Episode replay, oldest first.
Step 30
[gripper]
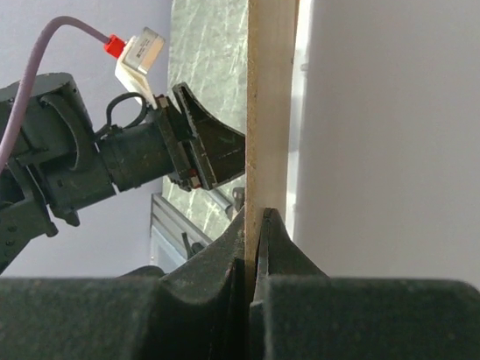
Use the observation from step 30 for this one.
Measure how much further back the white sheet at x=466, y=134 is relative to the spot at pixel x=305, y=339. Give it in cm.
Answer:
21.5 centimeters
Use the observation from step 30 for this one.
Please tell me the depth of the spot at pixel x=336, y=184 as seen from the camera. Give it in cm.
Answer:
35.1 centimeters
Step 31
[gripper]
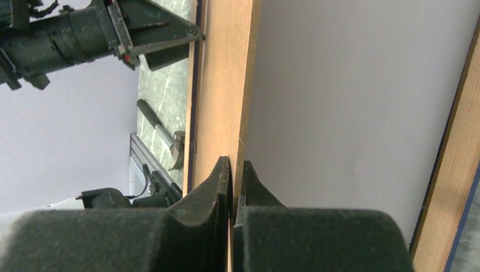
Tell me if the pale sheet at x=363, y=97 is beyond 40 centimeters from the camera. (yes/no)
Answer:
No
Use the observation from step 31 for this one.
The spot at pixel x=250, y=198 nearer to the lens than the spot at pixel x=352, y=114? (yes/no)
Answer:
Yes
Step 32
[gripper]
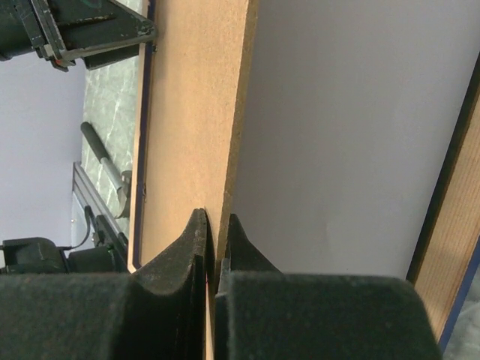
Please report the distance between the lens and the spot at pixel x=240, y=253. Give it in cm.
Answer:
9.4 centimeters
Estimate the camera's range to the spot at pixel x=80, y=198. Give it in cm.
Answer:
65.9 centimeters
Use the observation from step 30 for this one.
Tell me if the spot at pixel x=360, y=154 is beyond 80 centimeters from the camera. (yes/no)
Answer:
No
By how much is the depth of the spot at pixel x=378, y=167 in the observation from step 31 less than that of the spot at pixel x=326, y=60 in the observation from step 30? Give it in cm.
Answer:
14.6 centimeters
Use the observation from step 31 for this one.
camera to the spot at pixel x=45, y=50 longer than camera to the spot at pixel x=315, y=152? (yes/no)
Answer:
Yes
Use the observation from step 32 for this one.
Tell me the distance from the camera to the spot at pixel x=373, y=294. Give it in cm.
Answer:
3.3 centimeters
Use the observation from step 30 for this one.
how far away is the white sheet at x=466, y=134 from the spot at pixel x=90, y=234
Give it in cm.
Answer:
68.1 centimeters
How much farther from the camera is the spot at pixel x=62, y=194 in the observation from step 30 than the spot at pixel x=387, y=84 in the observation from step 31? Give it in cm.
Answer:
14.5 centimeters
